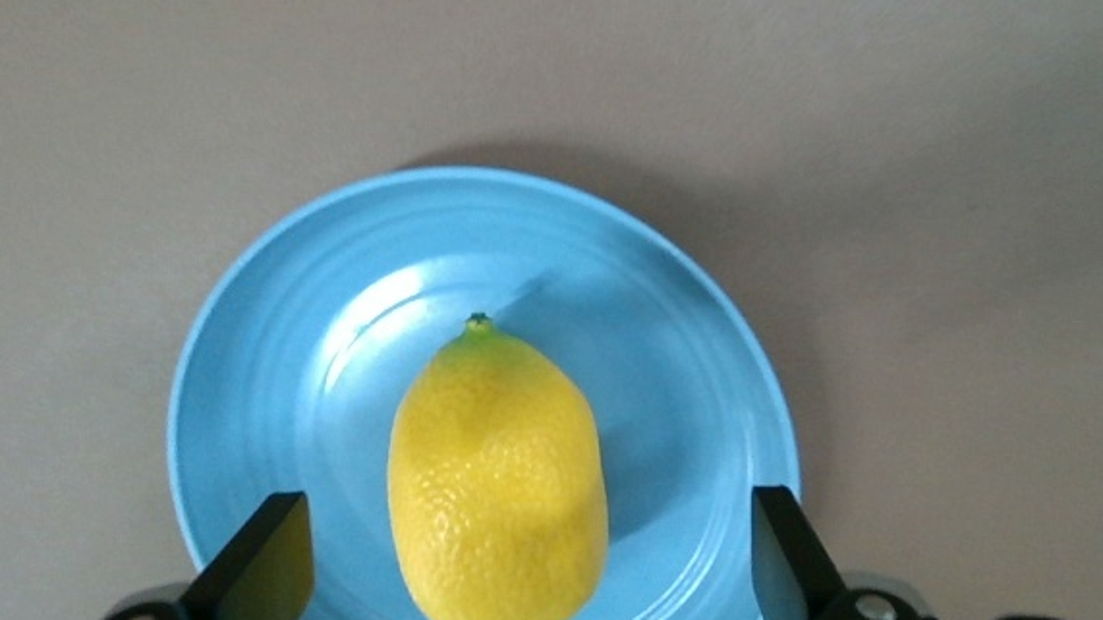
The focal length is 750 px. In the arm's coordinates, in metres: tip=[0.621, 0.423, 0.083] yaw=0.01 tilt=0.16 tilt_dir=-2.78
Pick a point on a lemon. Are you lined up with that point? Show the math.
Lemon: at (497, 503)
Spot straight below the gripper: (560, 430)
Error right in the image ≈ -0.013 m
Error up in the image ≈ -0.012 m
Image right, in the arm's axes = (cos(yaw), sin(yaw)) = (cos(0.01), sin(0.01)) = (1.000, 0.010)
Image up, in the arm's axes = (-sin(yaw), cos(yaw)) = (-0.010, 1.000)
Move = error right × image right + error up × image up = -0.013 × (1.000, 0.010) + (-0.012) × (-0.010, 1.000) = (-0.013, -0.012) m
Goal = tip + move = (0.621, 0.423) + (-0.013, -0.012) = (0.608, 0.411) m
Distance to move = √((-0.013)² + (-0.012)²) = 0.018 m
Lined up (within 0.02 m)? 0.018 < 0.02, so yes
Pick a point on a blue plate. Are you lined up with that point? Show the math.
Blue plate: at (313, 335)
Spot straight below the gripper: (560, 430)
Error right in the image ≈ -0.085 m
Error up in the image ≈ 0.013 m
Image right, in the arm's axes = (cos(yaw), sin(yaw)) = (cos(0.01), sin(0.01)) = (1.000, 0.010)
Image up, in the arm's axes = (-sin(yaw), cos(yaw)) = (-0.010, 1.000)
Move = error right × image right + error up × image up = -0.085 × (1.000, 0.010) + 0.013 × (-0.010, 1.000) = (-0.085, 0.012) m
Goal = tip + move = (0.621, 0.423) + (-0.085, 0.012) = (0.536, 0.435) m
Distance to move = √((-0.085)² + 0.012²) = 0.086 m
Lined up (within 0.02 m)? 0.086 ≥ 0.02, so no
